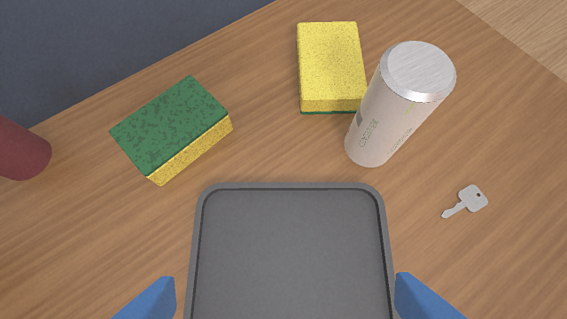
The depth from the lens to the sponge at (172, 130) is 28.1cm.
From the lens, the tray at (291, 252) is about 27.3cm away.
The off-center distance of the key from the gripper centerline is 19.0cm right.
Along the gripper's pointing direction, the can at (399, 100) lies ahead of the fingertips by 10.8cm.
